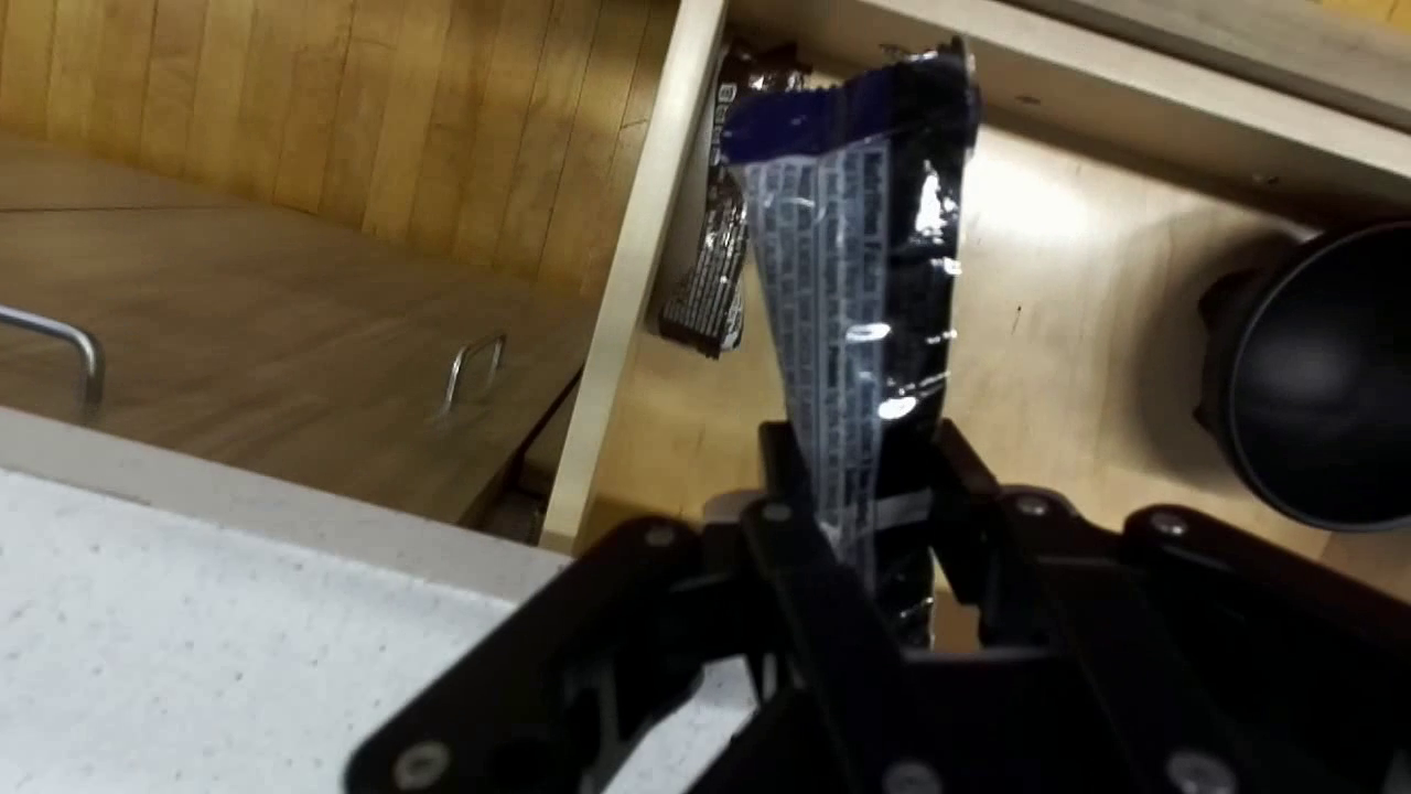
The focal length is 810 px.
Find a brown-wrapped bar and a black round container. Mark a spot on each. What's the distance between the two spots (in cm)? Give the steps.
Brown-wrapped bar: at (706, 280), depth ≈ 33.7 cm
Black round container: at (1323, 379), depth ≈ 34.2 cm
Gap in the image plane ≈ 26.4 cm
Depth gap = 34.2 − 33.7 = 0.5 cm
Straight-line distance = √(gap in the image plane² + depth gap²) = √(26.4² + 0.5²) = 26.4 cm
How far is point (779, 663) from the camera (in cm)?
9.6
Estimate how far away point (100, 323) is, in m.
0.433
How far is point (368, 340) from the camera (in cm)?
54.3
